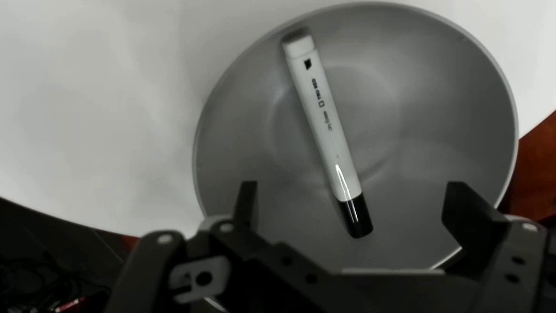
In this image, the depth of the spot at (203, 296) is roughly 116 mm.
In the real scene, the spot at (196, 158) and the spot at (554, 98) are separated by 251 mm, point to point.
The distance of the spot at (188, 76) from the spot at (203, 296) is about 146 mm.
The depth of the spot at (554, 98) is 242 mm.
The z-distance from the camera to the spot at (462, 305) is 83 mm.
The distance between the camera and the spot at (196, 158) comes out to 171 mm.
Measured in 3D, the distance from the spot at (462, 305) to the spot at (462, 70) is 143 mm.
